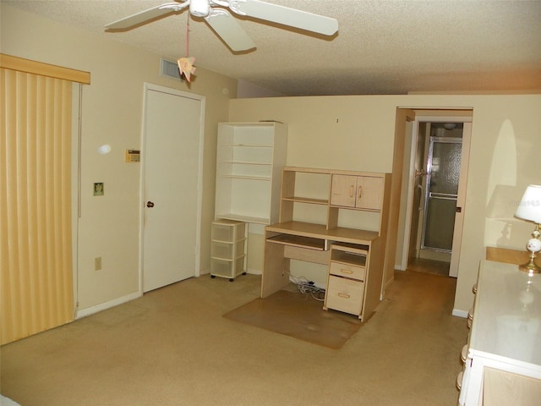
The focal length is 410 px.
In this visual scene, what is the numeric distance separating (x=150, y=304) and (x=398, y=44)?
10.8 ft

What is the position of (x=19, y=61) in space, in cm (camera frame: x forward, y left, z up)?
(291, 181, 102)

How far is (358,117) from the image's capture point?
4.44m

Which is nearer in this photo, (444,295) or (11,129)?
(11,129)

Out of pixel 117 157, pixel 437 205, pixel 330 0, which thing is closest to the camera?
pixel 330 0

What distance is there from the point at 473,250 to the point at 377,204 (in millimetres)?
1031

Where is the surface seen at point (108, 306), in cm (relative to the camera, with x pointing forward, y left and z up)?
(386, 154, -99)

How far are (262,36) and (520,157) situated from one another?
2.58 m

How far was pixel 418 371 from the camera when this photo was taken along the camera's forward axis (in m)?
2.99

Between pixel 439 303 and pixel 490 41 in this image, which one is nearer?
pixel 490 41

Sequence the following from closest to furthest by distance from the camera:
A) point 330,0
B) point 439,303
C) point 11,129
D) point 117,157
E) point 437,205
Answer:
1. point 330,0
2. point 11,129
3. point 117,157
4. point 439,303
5. point 437,205

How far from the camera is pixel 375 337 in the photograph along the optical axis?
3.55 meters

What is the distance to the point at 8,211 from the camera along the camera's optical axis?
2988 millimetres

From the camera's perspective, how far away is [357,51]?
357 centimetres

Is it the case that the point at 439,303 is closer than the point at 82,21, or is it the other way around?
the point at 82,21

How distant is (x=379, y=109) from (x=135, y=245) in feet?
9.56

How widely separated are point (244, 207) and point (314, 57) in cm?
212

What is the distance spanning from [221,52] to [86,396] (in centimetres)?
307

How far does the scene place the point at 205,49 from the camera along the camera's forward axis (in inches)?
150

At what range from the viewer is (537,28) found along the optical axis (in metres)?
2.73

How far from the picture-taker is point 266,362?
302 cm

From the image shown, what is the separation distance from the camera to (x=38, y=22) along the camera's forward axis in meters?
3.07

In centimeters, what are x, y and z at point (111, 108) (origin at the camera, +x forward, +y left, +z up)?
(370, 145, 86)
